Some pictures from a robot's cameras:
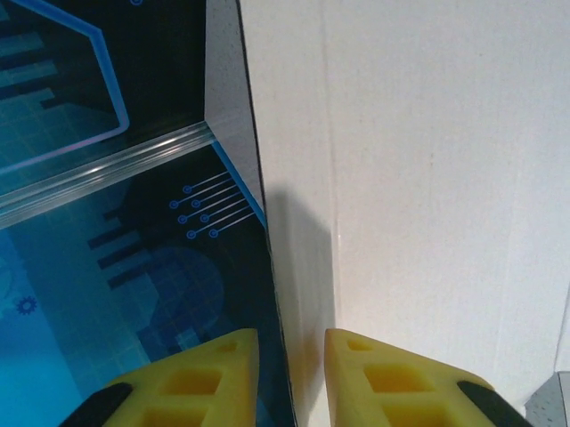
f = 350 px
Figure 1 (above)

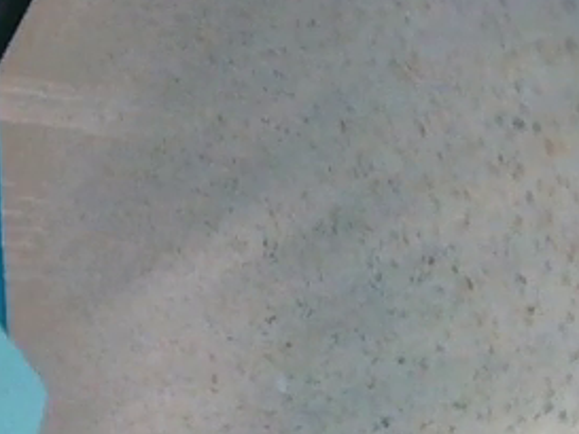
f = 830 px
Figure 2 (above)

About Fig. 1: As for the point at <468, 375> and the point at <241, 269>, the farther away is the point at <241, 269>.
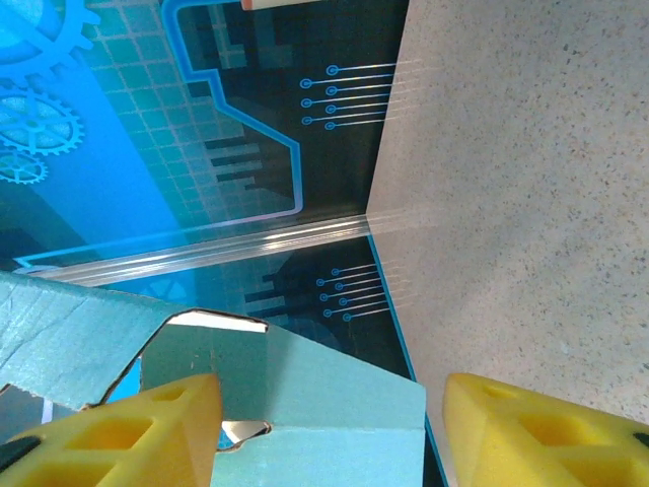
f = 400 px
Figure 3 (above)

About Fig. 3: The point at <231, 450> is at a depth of 10.1 cm.
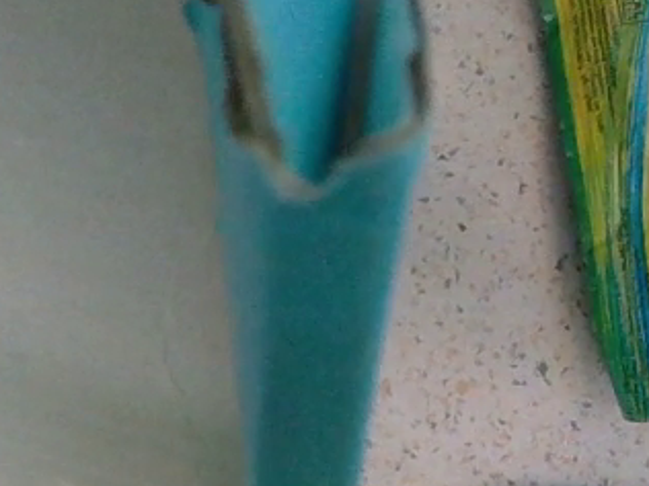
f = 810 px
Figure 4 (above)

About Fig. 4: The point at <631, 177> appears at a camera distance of 23.0 cm.
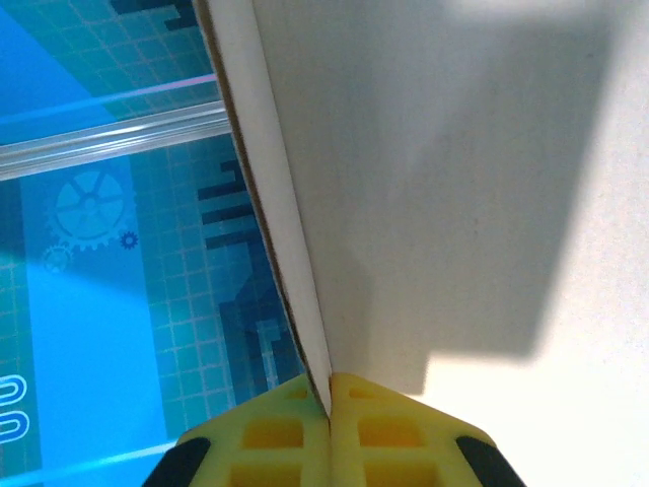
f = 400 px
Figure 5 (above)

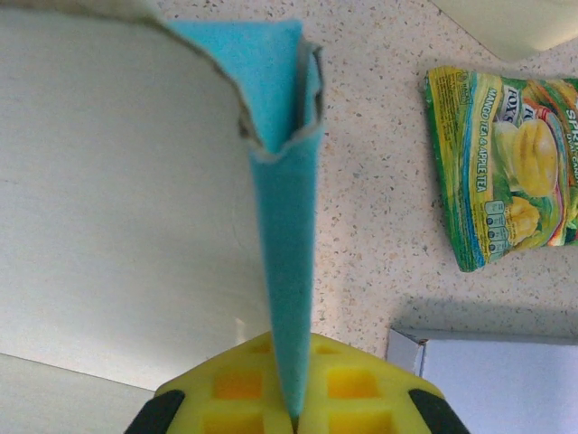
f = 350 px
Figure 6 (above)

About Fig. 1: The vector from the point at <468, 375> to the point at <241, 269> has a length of 63.7 cm.
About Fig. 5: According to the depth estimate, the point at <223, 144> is 67.8 cm from the camera.
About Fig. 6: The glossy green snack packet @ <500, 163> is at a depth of 22.7 cm.
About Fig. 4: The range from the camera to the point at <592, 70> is 23.4 cm.
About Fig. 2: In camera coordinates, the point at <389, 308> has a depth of 33.9 cm.
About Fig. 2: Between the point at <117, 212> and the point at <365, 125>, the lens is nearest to the point at <365, 125>.
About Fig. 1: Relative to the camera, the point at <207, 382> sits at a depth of 7.1 cm.
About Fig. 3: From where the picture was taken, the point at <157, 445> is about 6.2 cm away.
